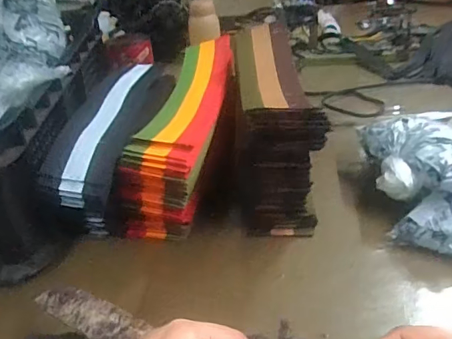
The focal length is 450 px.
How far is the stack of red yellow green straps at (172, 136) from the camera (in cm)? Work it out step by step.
Opposite edges: (223, 35), (142, 238)
True size ≈ 31.4 cm
Size in the image = √((223 − 142)² + (238 − 35)²) = 219 px
Distance from the camera = focal length × true size / size in the image = 450 × 31.4 / 219 = 64.5 cm
